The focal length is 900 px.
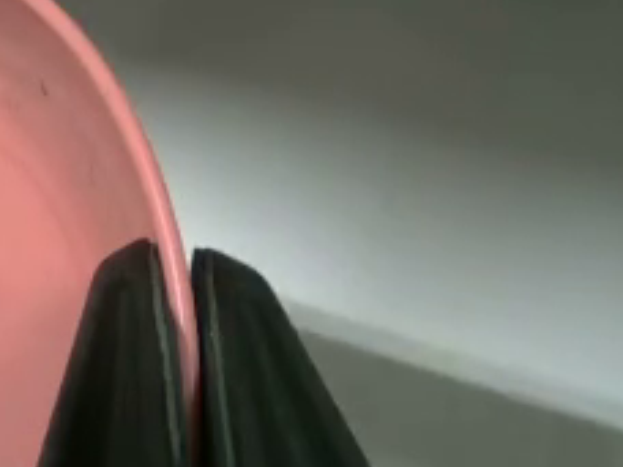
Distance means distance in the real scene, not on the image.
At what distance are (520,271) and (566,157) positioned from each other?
0.190ft

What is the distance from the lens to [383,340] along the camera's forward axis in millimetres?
306

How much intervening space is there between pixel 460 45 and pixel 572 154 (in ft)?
0.213

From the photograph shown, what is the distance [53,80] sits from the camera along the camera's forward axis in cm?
13.8

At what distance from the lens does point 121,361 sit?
9.9cm

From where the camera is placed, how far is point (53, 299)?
0.461ft

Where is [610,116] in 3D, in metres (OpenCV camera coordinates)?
(0.109, -0.044, 0.377)

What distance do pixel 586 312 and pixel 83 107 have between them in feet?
0.747

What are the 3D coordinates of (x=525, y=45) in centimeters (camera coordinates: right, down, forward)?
(8.2, -7.5, 39.5)

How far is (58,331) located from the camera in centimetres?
14.0

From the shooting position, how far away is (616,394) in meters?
0.307

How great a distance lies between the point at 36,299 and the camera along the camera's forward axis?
0.465ft

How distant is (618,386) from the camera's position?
0.308m

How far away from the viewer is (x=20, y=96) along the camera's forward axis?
143 millimetres

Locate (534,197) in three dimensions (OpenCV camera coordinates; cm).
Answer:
(7.6, -1.2, 34.6)
